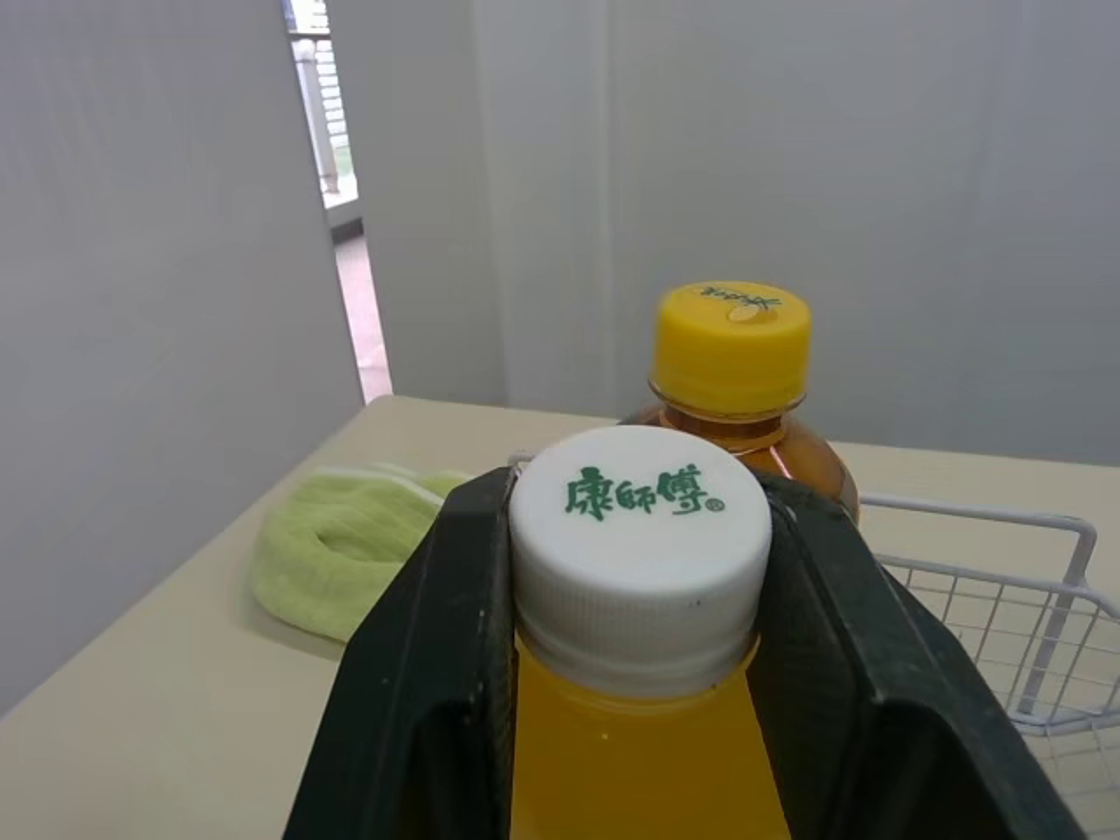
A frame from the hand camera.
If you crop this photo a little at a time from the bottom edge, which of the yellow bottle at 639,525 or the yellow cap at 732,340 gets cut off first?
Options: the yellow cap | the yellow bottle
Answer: the yellow bottle
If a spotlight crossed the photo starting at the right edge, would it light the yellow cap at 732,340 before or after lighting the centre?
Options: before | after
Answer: before
